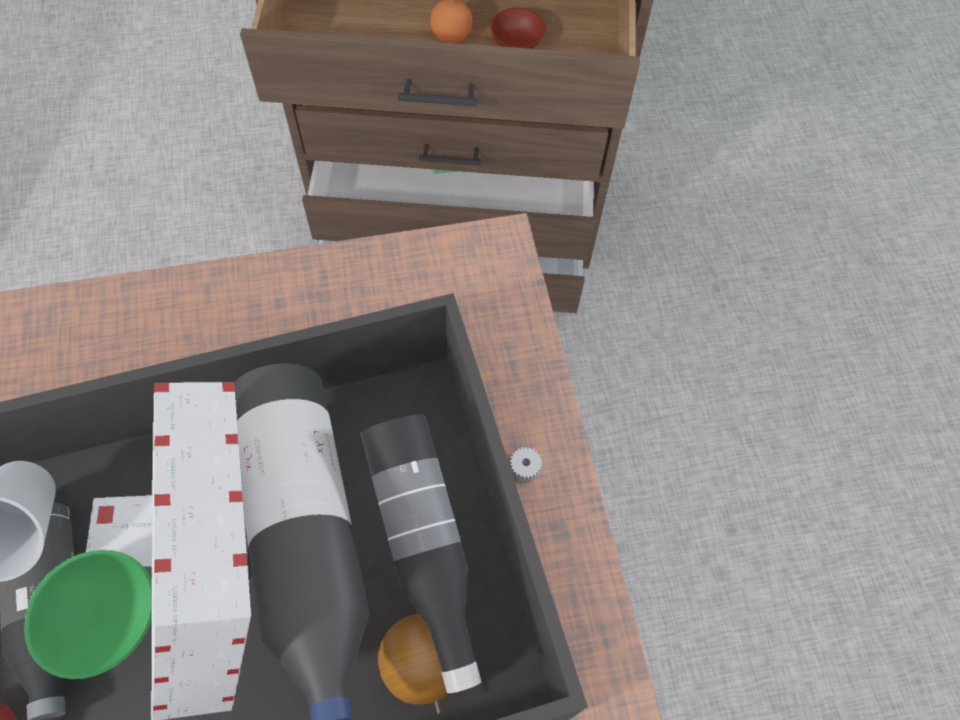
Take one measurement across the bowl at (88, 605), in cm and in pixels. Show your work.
Actual size ~ 10.6 cm
Edge pixels: (88, 552), (88, 676)
Apparent size = 676 - 552 = 124 px
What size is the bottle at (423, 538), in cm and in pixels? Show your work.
Actual size ~ 23.0 cm
Edge pixels: (391, 420), (464, 689)
Apparent size = sqrt((464 - 391)**2 + (689 - 420)**2) = 279 px
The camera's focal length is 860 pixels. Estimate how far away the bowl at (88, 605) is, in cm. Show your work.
Distance from the camera = focal length * actual size / apparent size = 860 * 10.6 / 124 = 73.5 cm
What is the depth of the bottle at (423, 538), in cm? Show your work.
Distance from the camera = focal length * actual size / apparent size = 860 * 23.0 / 279 = 70.9 cm
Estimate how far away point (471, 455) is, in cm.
90.7
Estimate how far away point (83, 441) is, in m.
0.886
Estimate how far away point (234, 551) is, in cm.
60.8
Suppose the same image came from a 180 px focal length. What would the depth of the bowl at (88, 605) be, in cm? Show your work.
Distance from the camera = focal length * actual size / apparent size = 180 * 10.6 / 124 = 15.4 cm
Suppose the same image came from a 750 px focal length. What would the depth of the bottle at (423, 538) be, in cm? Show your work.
Distance from the camera = focal length * actual size / apparent size = 750 * 23.0 / 279 = 61.8 cm
